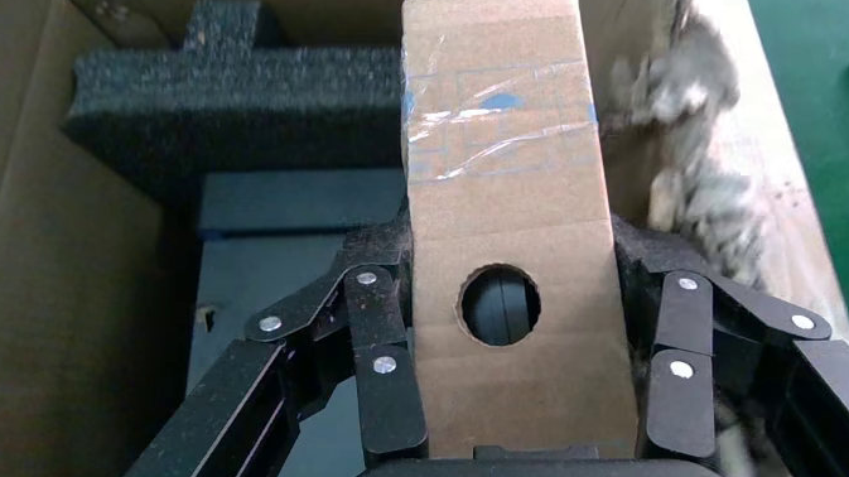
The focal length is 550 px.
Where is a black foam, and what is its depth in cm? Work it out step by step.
Location: (230, 107)
Opposite edges: (215, 0), (245, 171)
Span in the image = sqrt((245 - 215)^2 + (171 - 0)^2) = 174 px
True span: about 10.1 cm
Distance = focal length * true span / span in the image = 550 * 10.1 / 174 = 31.9 cm
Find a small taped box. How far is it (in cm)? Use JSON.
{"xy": [505, 222], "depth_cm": 13.6}
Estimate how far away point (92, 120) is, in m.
0.292
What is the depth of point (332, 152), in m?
0.336
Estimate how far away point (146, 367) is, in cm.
38.0
